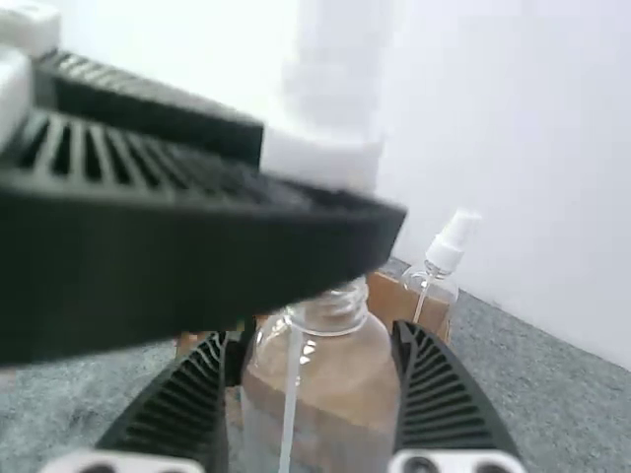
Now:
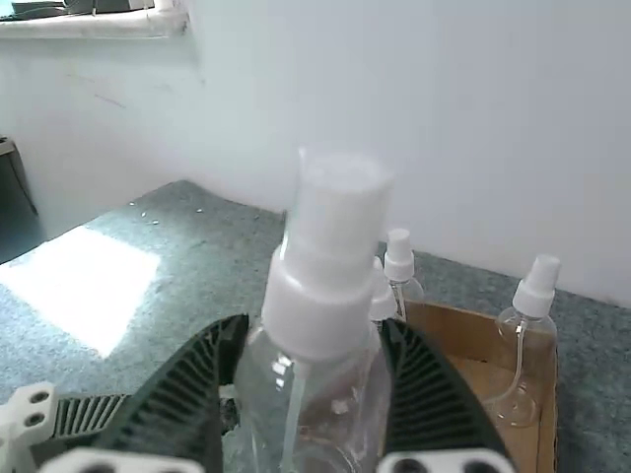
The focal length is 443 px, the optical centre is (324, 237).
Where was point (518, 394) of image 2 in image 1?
hidden
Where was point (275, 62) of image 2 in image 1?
out of view
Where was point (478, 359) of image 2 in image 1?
hidden
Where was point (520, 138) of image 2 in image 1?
[451, 129]
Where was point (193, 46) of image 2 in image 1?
out of view
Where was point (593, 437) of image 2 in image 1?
hidden
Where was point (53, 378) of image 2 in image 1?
out of view
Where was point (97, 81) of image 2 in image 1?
out of view
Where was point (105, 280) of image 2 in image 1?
out of view
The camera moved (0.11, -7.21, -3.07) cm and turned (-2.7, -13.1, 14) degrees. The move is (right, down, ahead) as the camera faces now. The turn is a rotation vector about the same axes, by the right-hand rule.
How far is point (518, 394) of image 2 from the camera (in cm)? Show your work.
Same point in image 1: hidden, so can't triangulate
Depth ≈ 35.5 cm
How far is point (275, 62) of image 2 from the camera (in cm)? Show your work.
Same point in image 1: out of view, so can't triangulate
Depth ≈ 53.6 cm
